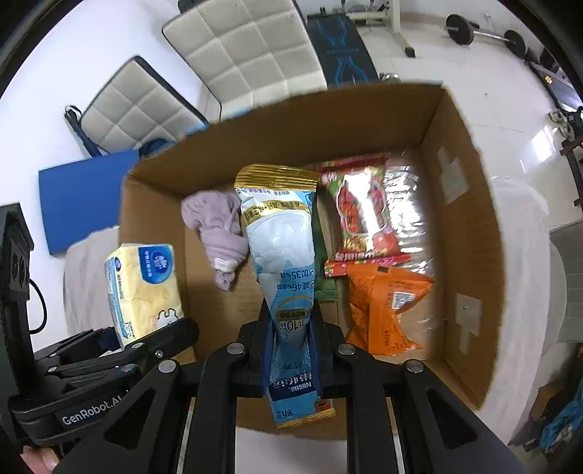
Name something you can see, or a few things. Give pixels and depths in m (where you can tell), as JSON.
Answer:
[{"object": "lilac cloth", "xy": [218, 229], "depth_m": 0.260}, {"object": "red snack bag", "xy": [364, 215], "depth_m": 0.224}, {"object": "box", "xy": [466, 233], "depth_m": 0.158}, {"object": "tissue pack", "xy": [144, 287]}, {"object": "orange snack bag", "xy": [383, 302], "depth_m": 0.187}, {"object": "light blue milk powder pouch", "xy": [284, 255], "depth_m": 0.091}]

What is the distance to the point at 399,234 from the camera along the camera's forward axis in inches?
9.42

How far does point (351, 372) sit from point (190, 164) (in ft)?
0.826

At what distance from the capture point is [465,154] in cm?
13.1

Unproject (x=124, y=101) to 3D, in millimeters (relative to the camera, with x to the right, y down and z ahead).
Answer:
(-550, -465, 466)

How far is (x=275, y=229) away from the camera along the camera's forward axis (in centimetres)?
9.1

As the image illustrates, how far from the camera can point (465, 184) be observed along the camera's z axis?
0.146 meters

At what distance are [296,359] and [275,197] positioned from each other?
0.266 ft

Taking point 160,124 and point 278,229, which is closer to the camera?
point 278,229

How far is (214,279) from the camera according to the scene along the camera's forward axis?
0.298 metres

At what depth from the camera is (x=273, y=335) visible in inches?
3.63

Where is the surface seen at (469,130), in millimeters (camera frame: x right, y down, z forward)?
(137, -87, 115)

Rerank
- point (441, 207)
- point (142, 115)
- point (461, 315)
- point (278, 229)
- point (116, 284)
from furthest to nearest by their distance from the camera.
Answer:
point (142, 115) → point (441, 207) → point (461, 315) → point (116, 284) → point (278, 229)

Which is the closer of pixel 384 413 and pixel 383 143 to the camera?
pixel 384 413

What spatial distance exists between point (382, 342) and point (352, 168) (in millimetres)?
185

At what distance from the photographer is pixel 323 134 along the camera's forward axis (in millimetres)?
207

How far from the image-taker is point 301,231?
0.092 meters

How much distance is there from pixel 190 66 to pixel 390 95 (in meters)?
0.686
